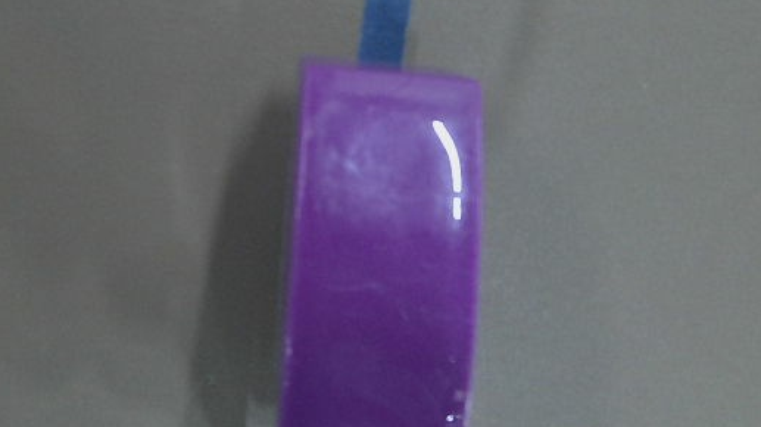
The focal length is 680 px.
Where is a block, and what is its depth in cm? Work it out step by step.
Position in the image: (384, 286)
Opposite edges: (289, 276), (477, 289)
Size in pixels = sqrt((477 - 289)^2 + (289 - 276)^2) = 188 px
True size: about 3.2 cm
Depth = focal length * true size / size in pixels = 680 * 3.2 / 188 = 11.6 cm
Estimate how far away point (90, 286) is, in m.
0.16
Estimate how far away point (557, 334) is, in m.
0.16
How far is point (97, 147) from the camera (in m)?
0.15
